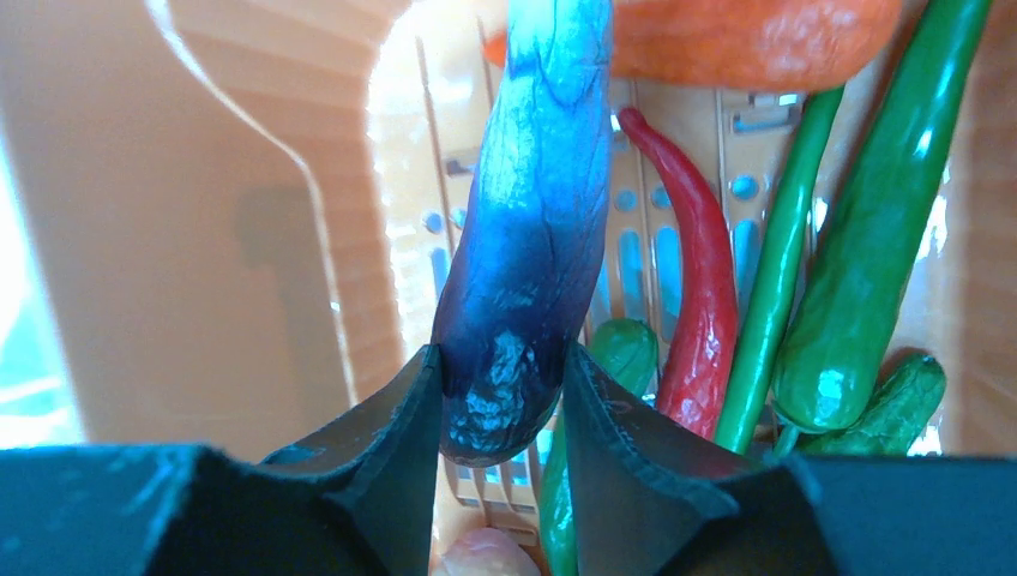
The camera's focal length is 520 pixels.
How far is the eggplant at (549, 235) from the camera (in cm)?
12.5
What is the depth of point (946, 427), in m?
0.190
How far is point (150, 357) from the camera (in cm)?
16.7
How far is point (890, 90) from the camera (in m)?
0.169
